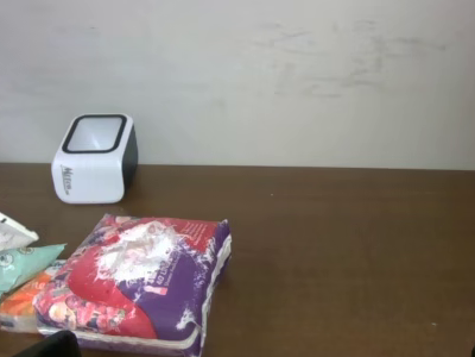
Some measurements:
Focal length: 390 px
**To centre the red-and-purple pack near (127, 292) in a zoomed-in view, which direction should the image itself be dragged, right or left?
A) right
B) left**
A

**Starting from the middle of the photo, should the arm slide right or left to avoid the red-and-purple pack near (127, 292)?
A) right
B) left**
A

